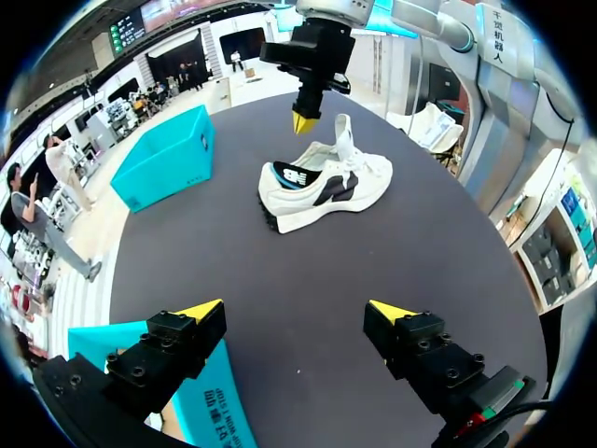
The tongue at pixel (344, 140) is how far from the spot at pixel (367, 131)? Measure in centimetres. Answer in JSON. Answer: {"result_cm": 38.7}
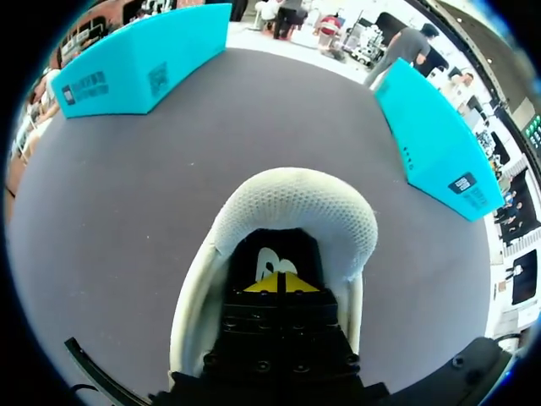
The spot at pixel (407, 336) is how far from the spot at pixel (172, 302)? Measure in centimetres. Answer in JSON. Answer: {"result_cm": 26.5}
